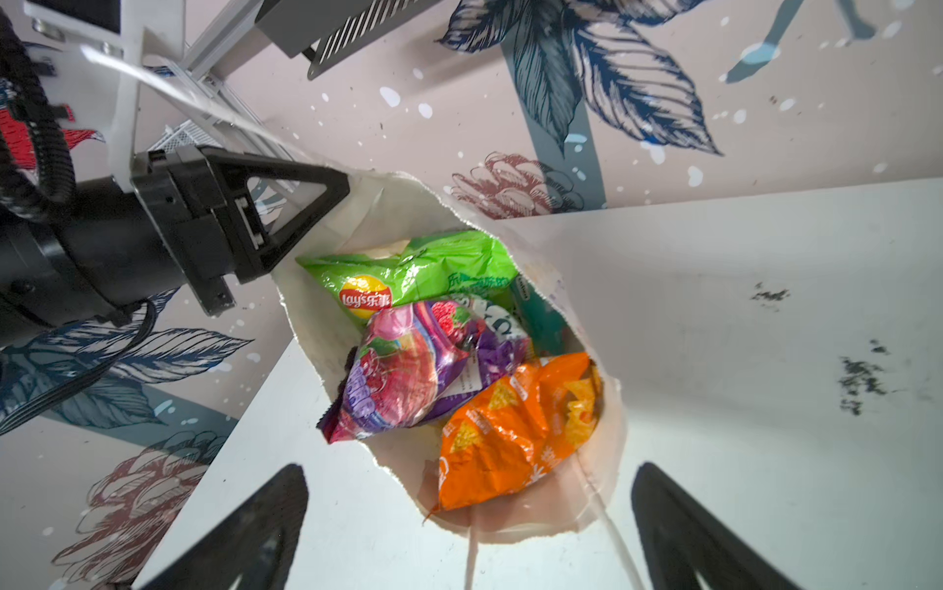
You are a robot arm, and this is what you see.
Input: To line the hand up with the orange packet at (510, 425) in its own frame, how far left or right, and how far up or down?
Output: Right: 0.021 metres, down: 0.053 metres.
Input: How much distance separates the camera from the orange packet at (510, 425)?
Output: Roughly 0.180 metres.
